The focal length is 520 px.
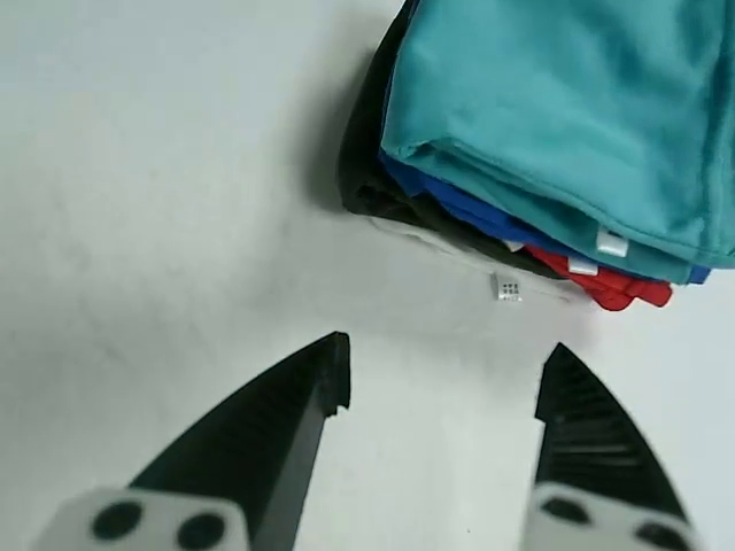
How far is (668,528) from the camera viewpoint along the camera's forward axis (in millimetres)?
72

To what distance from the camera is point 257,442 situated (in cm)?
9.4

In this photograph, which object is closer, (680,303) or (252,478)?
(252,478)

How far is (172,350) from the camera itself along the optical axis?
0.249 metres

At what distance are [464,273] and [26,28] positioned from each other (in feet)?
0.965

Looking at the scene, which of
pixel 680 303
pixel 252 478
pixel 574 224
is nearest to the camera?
pixel 252 478

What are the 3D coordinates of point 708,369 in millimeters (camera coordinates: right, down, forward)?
(192, 56, 289)

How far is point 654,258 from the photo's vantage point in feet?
0.777

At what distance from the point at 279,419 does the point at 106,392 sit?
171 millimetres

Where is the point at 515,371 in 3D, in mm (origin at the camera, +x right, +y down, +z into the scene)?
(80, 53, 271)

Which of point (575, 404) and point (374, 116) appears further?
point (374, 116)

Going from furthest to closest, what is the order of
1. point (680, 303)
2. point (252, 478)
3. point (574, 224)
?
point (680, 303) > point (574, 224) > point (252, 478)

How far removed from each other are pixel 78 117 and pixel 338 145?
14.5 cm

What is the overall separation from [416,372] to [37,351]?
0.583 feet

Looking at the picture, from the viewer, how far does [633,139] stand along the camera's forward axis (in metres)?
0.236

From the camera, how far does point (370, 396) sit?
254 millimetres

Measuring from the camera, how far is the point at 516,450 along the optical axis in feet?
0.837

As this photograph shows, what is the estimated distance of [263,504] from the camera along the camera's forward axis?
0.080 m

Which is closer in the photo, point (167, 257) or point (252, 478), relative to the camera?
point (252, 478)

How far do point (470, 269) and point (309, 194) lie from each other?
9.9cm

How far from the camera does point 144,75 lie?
0.307m

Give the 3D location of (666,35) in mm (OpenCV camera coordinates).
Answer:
(138, -106, 236)

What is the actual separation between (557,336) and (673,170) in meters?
0.101
